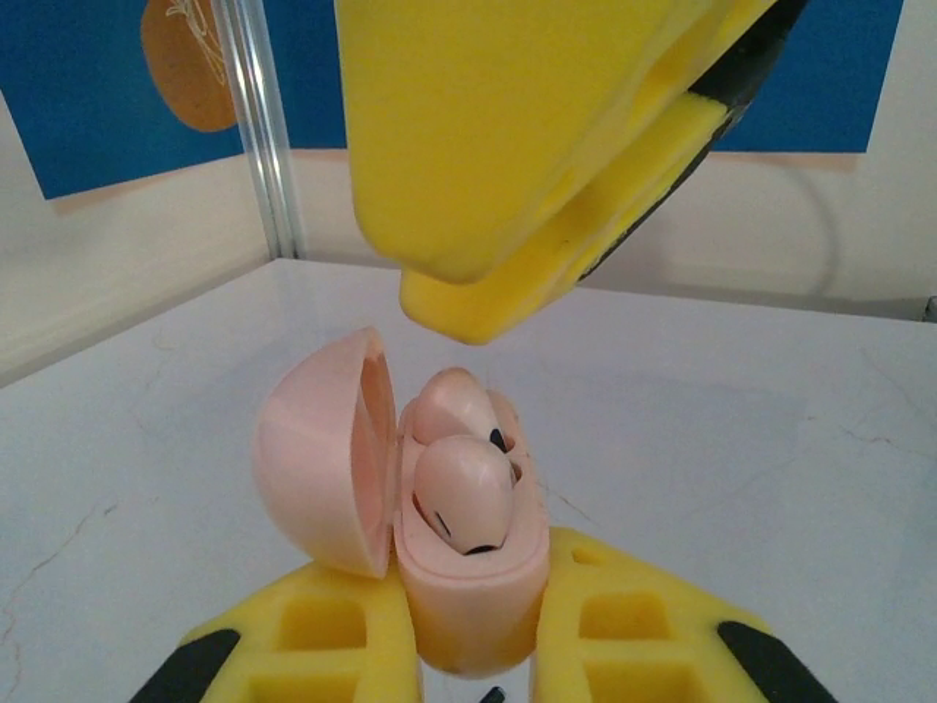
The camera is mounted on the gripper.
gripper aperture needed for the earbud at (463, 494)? Something like 1.3 centimetres.
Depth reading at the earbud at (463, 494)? Roughly 7.0 centimetres from the viewpoint.
